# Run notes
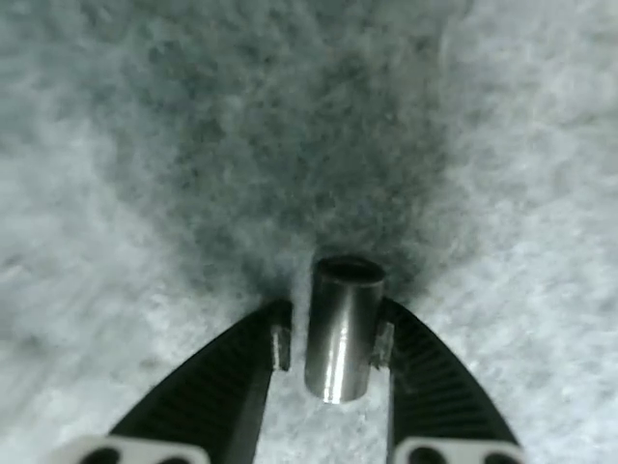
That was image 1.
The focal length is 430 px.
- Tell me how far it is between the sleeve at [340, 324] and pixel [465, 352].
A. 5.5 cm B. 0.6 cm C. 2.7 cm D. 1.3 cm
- A. 5.5 cm
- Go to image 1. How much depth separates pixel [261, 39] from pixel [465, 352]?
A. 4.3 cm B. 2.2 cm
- A. 4.3 cm
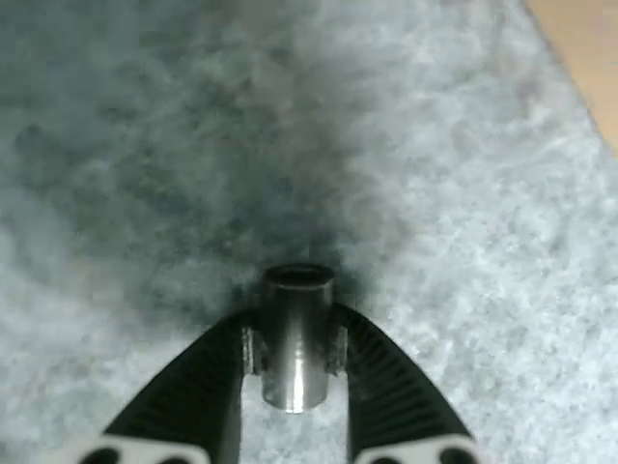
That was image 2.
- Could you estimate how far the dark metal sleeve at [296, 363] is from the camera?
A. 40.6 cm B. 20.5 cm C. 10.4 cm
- C. 10.4 cm
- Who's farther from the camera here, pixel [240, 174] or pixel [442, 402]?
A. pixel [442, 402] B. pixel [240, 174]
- B. pixel [240, 174]
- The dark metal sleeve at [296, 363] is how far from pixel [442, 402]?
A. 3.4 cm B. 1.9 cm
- A. 3.4 cm
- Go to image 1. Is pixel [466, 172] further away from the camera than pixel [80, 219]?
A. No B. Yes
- B. Yes
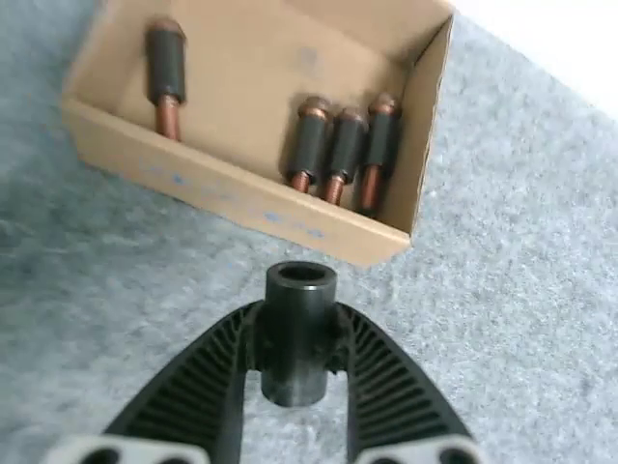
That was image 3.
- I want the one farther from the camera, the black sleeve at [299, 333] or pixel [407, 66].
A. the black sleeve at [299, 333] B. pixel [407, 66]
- B. pixel [407, 66]
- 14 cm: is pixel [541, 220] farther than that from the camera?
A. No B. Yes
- B. Yes
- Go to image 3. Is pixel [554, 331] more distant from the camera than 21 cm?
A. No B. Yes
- B. Yes
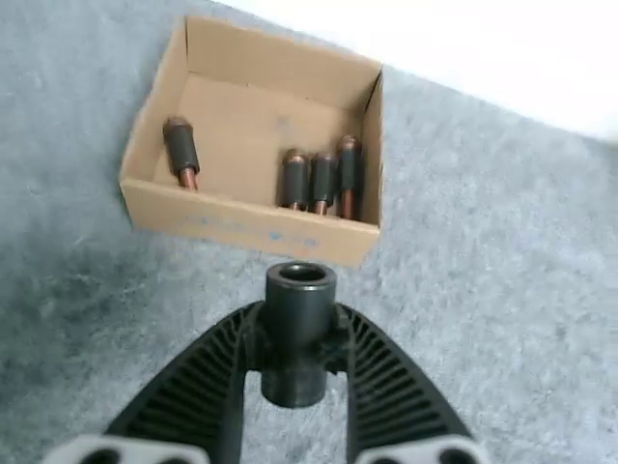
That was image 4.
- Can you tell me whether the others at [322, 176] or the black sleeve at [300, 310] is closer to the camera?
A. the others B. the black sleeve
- B. the black sleeve
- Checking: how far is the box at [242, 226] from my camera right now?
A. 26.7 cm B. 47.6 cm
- A. 26.7 cm
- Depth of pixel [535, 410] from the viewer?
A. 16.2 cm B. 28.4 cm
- B. 28.4 cm
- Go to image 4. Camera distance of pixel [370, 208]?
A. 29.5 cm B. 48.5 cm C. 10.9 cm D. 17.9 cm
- A. 29.5 cm
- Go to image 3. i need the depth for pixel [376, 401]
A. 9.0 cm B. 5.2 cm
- A. 9.0 cm
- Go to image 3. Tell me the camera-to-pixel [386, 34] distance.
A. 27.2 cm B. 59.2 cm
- A. 27.2 cm
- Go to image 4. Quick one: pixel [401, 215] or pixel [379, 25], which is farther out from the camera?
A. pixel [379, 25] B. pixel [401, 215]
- A. pixel [379, 25]
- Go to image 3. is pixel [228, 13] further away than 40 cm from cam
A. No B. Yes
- A. No
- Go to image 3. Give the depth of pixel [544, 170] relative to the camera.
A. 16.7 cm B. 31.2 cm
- B. 31.2 cm
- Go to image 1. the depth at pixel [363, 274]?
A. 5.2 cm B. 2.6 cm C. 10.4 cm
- C. 10.4 cm
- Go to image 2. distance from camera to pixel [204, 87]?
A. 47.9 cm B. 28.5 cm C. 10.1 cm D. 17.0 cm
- C. 10.1 cm
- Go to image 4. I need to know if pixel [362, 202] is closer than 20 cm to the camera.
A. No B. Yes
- A. No
